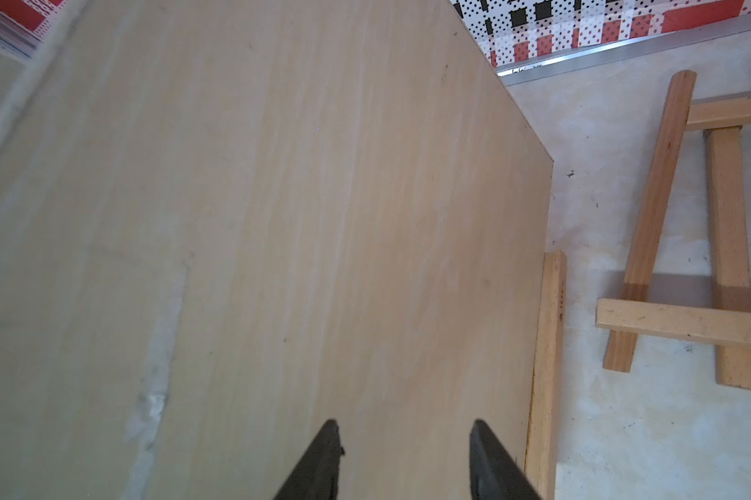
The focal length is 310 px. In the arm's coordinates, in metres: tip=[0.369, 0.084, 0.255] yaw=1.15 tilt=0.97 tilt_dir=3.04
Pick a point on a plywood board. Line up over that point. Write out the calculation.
Plywood board: at (253, 226)
Spot straight below the gripper: (506, 428)
Error right in the image: about -0.039 m
Error up in the image: about 0.061 m
Image right, in the arm's axes = (cos(yaw), sin(yaw)) = (cos(1.15), sin(1.15)) = (0.408, 0.913)
Image up, in the arm's axes = (-sin(yaw), cos(yaw)) = (-0.913, 0.408)
Move = error right * image right + error up * image up = -0.039 * (0.408, 0.913) + 0.061 * (-0.913, 0.408) = (-0.072, -0.011) m
Target = tip + move = (0.369, 0.084) + (-0.072, -0.011) = (0.297, 0.073) m
Distance to move = sqrt((-0.072)^2 + (-0.011)^2) = 0.073 m
Lined up to begin with (within 0.02 m)? 0.073 >= 0.02, so no
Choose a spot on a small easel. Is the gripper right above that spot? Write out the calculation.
Small easel: at (742, 331)
Spot straight below the gripper: (506, 428)
Error right in the image: about 0.172 m
Error up in the image: about 0.058 m
Image right, in the arm's axes = (cos(yaw), sin(yaw)) = (cos(1.15), sin(1.15)) = (0.408, 0.913)
Image up, in the arm's axes = (-sin(yaw), cos(yaw)) = (-0.913, 0.408)
Move = error right * image right + error up * image up = 0.172 * (0.408, 0.913) + 0.058 * (-0.913, 0.408) = (0.017, 0.181) m
Target = tip + move = (0.369, 0.084) + (0.017, 0.181) = (0.386, 0.265) m
Distance to move = sqrt(0.017^2 + 0.181^2) = 0.182 m
Lined up (within 0.02 m)? 0.182 >= 0.02, so no
